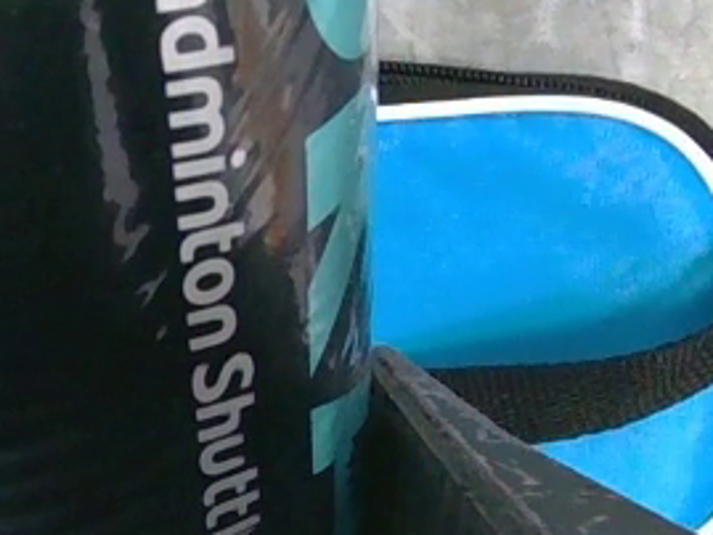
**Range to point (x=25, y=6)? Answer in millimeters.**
It's about 74 mm away.

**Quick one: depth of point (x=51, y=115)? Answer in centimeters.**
Close to 7.8 cm.

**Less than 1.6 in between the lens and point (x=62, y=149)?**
nope

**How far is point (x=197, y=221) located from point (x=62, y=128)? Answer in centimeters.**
approx 1.4 cm

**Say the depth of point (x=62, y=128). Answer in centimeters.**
Around 7.9 cm.

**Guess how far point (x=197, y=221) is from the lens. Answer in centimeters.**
The camera is 8.8 cm from point (x=197, y=221).

